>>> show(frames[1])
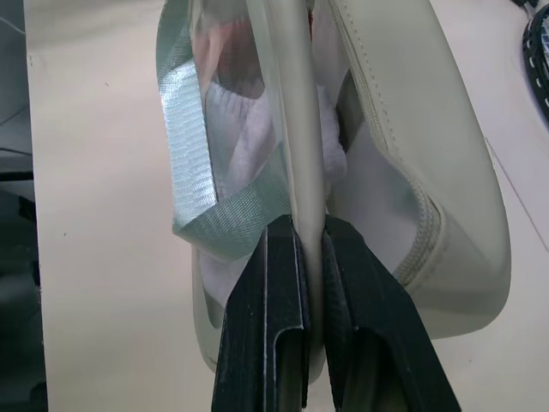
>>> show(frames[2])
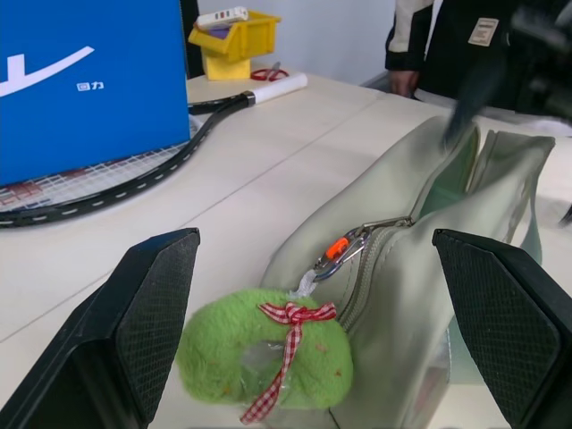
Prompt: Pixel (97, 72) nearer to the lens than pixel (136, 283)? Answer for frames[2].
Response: No

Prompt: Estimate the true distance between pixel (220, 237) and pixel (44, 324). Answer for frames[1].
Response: Approx. 14.8 cm

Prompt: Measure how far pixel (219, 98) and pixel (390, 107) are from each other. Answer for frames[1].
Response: Approx. 9.7 cm

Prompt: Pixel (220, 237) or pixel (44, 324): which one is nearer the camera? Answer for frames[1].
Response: Pixel (220, 237)

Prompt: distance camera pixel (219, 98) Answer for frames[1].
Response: Approx. 17.7 cm

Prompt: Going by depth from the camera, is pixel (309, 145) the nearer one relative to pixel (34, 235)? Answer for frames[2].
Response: No

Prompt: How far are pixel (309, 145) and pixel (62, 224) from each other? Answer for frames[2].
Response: Approx. 34.3 cm

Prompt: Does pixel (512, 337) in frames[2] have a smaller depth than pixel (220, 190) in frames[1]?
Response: Yes

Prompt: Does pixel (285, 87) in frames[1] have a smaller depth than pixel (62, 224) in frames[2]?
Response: Yes

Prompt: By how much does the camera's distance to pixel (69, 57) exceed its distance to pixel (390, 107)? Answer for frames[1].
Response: Approx. 16.3 cm

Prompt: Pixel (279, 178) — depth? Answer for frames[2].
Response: Approx. 46.4 cm

